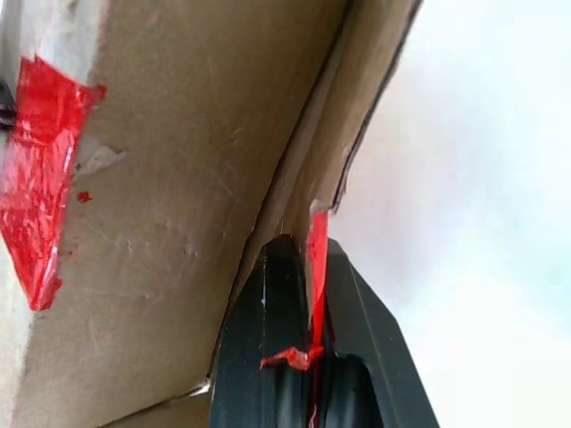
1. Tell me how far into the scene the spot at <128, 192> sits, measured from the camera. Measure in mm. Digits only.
68
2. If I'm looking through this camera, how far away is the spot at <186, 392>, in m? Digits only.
0.110
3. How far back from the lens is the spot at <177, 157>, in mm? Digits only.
72
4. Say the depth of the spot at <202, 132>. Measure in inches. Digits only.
2.9
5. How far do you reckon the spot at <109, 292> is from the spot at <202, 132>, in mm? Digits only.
41
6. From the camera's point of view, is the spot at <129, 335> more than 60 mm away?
yes
